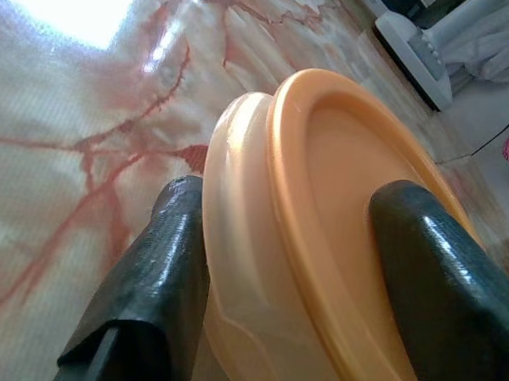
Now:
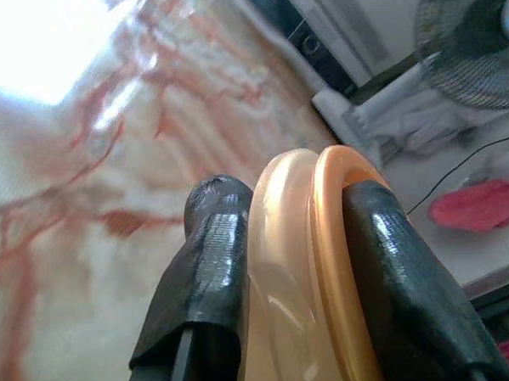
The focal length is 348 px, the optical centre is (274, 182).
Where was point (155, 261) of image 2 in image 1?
hidden
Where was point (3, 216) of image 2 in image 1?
[85, 152]
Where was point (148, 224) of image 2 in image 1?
hidden
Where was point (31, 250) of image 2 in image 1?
[117, 187]
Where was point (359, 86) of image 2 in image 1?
[427, 5]
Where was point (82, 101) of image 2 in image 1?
[145, 25]
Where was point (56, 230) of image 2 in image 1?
[139, 166]
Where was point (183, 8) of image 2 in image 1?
out of view
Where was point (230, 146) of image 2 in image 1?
hidden
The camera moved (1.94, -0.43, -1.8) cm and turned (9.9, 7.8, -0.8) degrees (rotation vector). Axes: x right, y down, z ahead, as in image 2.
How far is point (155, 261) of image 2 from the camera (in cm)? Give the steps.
Match in image 1: hidden, so can't triangulate
Depth ≈ 15.7 cm
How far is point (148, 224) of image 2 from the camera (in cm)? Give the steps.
Match in image 1: hidden, so can't triangulate
Depth ≈ 16.7 cm
